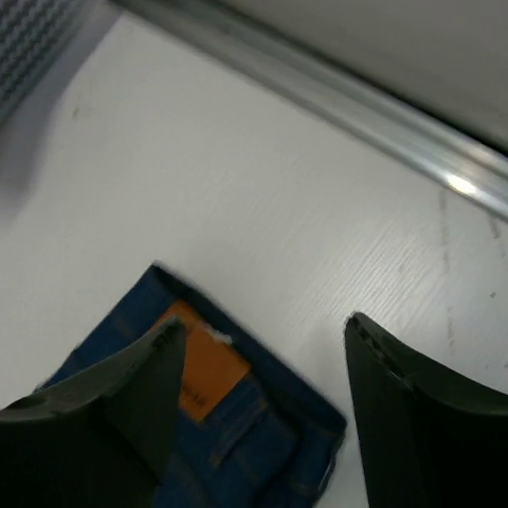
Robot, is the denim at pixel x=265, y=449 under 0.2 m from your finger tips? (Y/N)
Y

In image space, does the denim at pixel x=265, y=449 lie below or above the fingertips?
below

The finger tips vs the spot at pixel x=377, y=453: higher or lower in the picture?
higher

